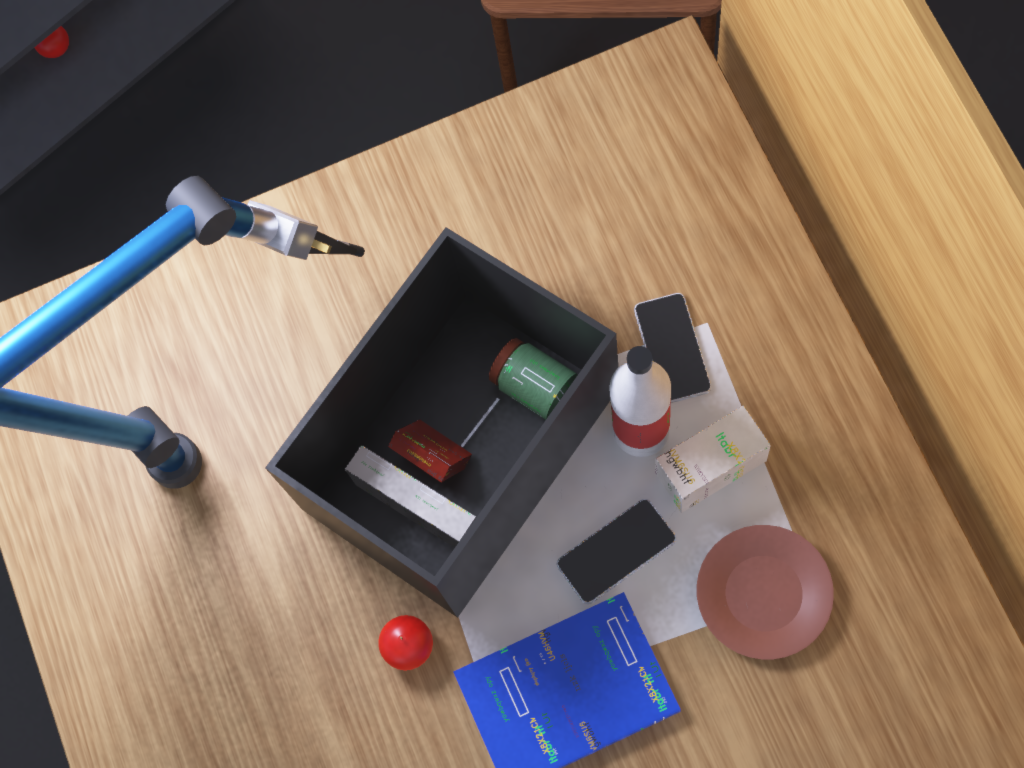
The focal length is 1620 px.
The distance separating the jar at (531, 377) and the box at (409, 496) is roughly 0.23 metres.
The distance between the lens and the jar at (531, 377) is 2.14 metres.
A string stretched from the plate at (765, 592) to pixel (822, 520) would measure 0.12 metres.
